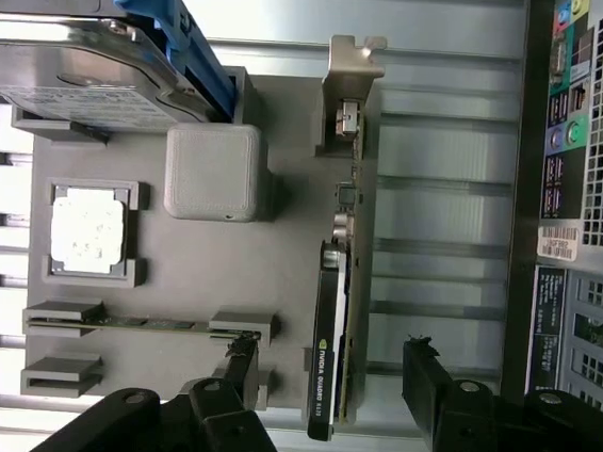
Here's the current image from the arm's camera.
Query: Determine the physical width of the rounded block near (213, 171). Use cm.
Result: ~2.8 centimetres.
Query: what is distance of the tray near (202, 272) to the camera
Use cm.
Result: ~26.5 centimetres.
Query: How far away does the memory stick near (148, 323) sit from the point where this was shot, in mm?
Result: ~251 millimetres.
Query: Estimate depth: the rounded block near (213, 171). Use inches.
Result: ~4.8 inches.
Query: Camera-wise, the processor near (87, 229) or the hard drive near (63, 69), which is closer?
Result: The hard drive.
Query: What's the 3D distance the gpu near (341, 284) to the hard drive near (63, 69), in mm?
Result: ~135 millimetres.
